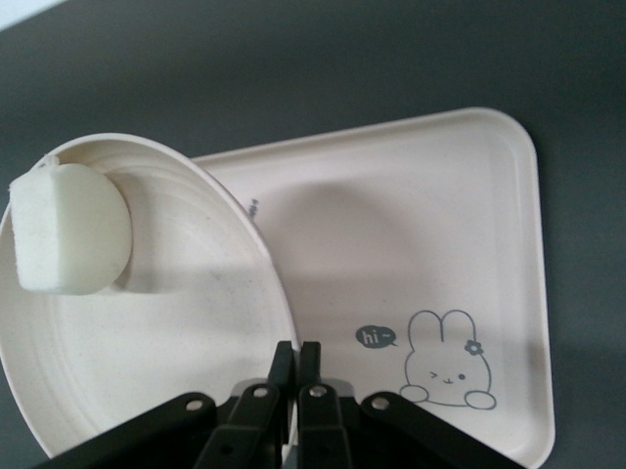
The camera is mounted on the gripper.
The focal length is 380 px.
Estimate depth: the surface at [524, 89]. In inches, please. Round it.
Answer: About 9in.
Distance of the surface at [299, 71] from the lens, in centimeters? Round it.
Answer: It's about 27cm away.
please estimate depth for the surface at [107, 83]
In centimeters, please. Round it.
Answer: Estimated at 35cm.
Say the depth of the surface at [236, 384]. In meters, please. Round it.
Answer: About 0.20m.
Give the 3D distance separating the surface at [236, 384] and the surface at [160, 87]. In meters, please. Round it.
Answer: approx 0.26m
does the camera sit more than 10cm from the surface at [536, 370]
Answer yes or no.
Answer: Yes.
